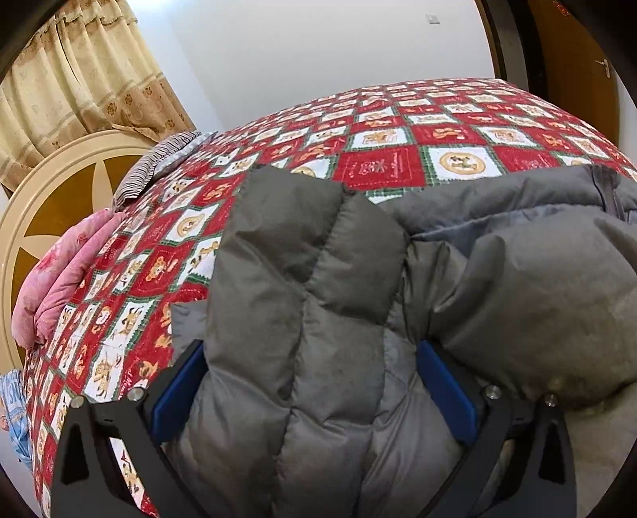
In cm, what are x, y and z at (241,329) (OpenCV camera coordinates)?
(-2.3, 1.9, 7.6)

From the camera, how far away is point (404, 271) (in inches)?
4.03

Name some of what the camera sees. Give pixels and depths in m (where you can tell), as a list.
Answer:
- cream round headboard (52, 191)
- striped cloth (141, 171): 0.876 m
- pink folded blanket (60, 287)

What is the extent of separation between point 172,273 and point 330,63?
1.954m

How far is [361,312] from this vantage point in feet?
0.299

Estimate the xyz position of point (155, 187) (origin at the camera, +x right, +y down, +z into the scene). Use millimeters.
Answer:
(-644, -346, 817)

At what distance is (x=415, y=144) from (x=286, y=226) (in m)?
0.248

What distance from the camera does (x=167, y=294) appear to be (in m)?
0.239

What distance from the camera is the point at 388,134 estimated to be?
291 millimetres

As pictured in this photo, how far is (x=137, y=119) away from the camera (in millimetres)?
1034

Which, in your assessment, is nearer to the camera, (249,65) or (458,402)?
(458,402)

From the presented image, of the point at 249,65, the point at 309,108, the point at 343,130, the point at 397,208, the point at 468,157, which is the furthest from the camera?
the point at 249,65

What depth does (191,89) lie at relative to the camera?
1.471 meters

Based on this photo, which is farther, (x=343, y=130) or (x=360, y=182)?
(x=343, y=130)

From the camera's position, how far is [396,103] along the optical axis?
0.453 meters

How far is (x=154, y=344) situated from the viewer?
188 mm

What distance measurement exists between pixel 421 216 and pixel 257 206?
3.10 inches

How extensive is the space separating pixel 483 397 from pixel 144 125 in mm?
1810
